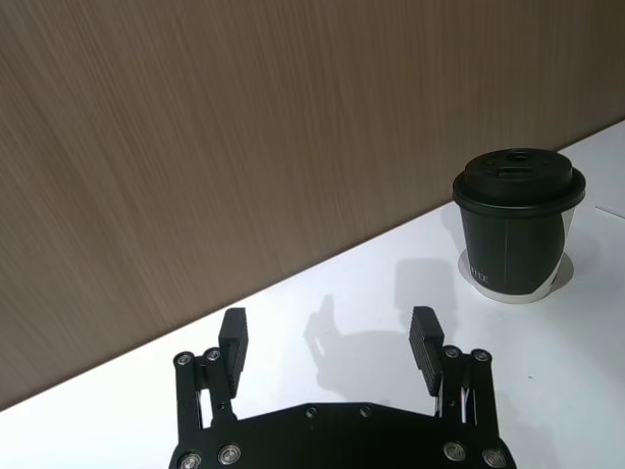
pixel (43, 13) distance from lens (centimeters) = 26.2
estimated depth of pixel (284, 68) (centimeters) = 34.6
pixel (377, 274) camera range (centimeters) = 39.3
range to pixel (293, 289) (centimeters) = 40.1
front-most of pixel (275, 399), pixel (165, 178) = pixel (275, 399)
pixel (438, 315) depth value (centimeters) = 32.7
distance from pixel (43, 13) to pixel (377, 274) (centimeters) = 33.0
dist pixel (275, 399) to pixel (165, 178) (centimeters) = 19.7
